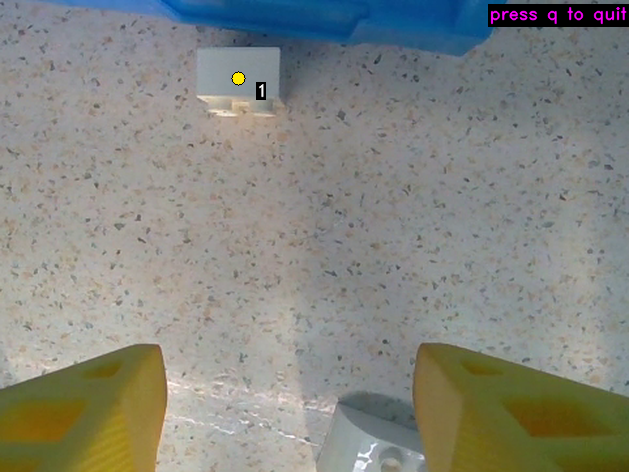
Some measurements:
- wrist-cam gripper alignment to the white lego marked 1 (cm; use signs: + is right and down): (-1.8, -2.2)
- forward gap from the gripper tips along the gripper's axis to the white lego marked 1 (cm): 12.1
